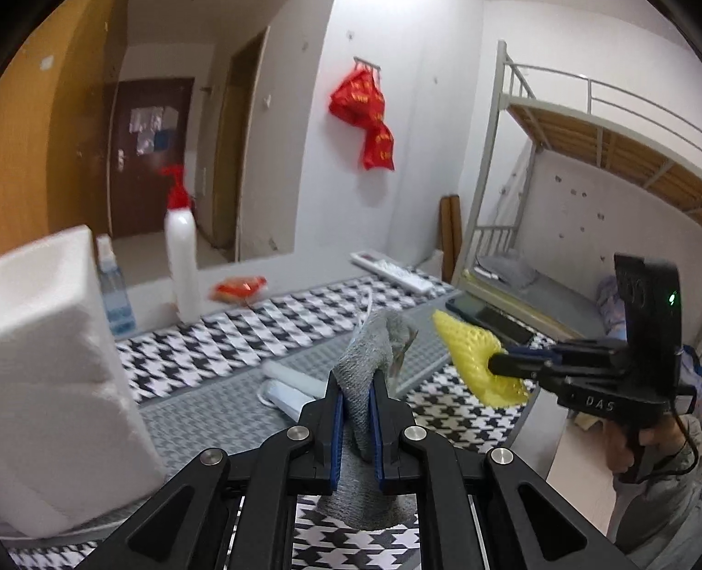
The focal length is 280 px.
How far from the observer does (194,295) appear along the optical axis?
0.32m

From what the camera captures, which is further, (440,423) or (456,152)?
(456,152)

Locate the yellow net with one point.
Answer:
(477,360)

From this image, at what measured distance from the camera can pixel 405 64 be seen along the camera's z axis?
1.39m

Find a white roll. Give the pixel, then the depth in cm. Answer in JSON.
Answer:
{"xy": [288, 376], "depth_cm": 25.8}

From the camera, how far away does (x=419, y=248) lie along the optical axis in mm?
2316

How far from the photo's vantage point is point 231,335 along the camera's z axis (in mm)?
326

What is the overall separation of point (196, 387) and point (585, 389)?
12.85 inches

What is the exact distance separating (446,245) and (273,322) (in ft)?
7.33

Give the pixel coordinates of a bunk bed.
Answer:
(579,143)

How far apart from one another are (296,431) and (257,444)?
16.2 centimetres

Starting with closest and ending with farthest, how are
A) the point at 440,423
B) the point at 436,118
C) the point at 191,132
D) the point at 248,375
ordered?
the point at 440,423 < the point at 248,375 < the point at 436,118 < the point at 191,132

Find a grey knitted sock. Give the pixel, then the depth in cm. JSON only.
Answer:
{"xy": [369, 352], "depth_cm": 10.7}

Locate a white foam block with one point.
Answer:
[45,376]

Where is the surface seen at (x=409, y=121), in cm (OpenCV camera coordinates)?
(38.0, -109.5, 163.7)

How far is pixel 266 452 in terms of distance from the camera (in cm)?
6.7

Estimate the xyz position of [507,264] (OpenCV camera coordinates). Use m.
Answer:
(0.973, -0.142, 1.566)

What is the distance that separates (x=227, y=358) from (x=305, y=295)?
0.18m

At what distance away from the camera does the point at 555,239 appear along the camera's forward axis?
5.872ft

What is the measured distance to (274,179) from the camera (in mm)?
1548

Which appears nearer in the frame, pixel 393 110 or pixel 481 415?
pixel 481 415

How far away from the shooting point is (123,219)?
263.3cm
